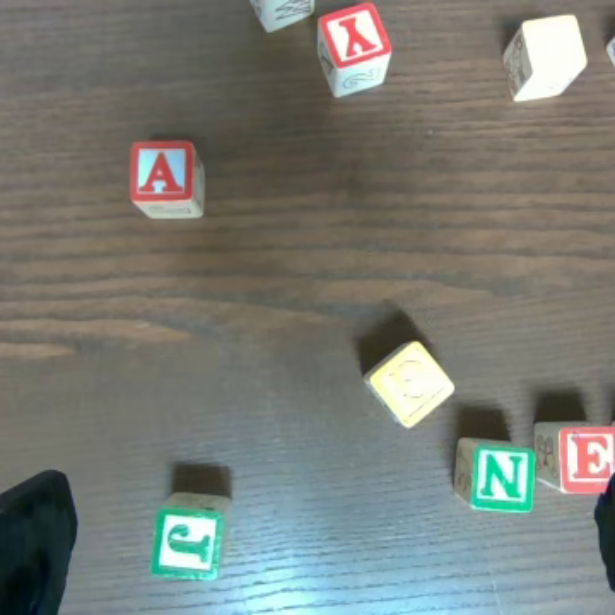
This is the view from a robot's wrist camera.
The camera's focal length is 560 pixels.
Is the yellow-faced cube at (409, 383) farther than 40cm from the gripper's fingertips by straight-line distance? no
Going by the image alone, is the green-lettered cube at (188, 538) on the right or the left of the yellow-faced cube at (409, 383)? left
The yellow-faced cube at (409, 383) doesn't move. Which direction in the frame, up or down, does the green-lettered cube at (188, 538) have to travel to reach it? up
